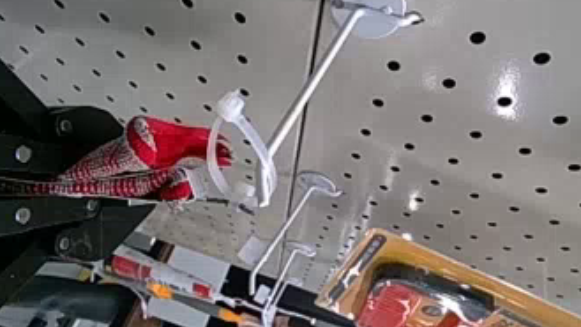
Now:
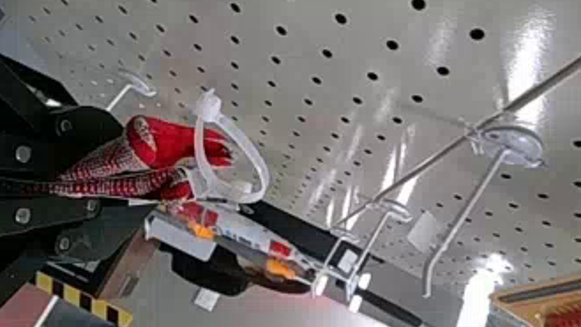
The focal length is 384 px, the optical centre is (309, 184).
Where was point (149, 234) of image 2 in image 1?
[147, 313]
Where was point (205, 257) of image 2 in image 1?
out of view
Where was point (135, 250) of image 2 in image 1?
out of view
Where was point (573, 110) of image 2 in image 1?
[325, 155]
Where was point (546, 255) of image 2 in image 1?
hidden
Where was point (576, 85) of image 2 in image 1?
[313, 140]
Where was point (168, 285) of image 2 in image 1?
out of view
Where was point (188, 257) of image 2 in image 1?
out of view
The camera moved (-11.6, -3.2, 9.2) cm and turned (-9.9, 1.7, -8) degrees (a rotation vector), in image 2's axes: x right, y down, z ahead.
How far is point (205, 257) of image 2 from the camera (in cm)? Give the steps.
Same point in image 1: out of view, so can't triangulate
Depth ≈ 125.7 cm
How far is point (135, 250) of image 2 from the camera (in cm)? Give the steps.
Same point in image 1: out of view, so can't triangulate
Depth ≈ 126.8 cm
